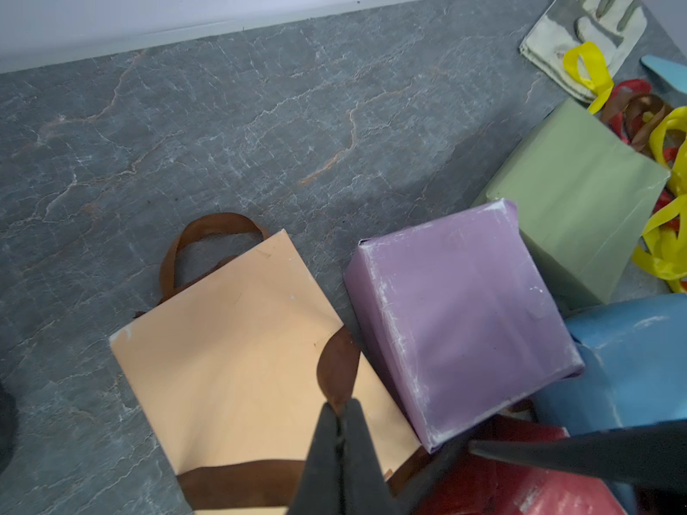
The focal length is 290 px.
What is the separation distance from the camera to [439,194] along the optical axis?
32.6cm

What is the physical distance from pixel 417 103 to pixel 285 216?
0.215 m

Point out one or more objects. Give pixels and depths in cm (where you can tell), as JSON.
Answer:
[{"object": "tan-orange box", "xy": [239, 356], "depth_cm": 17.5}, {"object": "brown ribbon", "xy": [335, 370]}]

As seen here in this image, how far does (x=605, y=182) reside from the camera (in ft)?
0.949

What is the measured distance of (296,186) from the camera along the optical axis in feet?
0.965

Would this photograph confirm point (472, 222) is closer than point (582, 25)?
Yes

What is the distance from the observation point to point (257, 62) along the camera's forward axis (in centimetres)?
32.2

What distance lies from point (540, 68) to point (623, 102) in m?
0.118

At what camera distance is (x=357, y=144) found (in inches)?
12.65

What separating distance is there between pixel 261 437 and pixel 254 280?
0.087 m

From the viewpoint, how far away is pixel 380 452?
0.580 feet

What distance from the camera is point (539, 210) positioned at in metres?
0.267

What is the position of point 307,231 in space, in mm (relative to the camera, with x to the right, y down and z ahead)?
(-36, -24, 284)

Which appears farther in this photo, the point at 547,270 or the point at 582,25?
the point at 582,25

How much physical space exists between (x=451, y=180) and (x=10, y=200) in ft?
1.380

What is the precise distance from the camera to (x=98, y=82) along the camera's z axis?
10.96 inches

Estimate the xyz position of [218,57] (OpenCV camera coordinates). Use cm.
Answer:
(-13.9, -20.8, 31.4)

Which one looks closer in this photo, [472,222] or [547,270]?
[472,222]
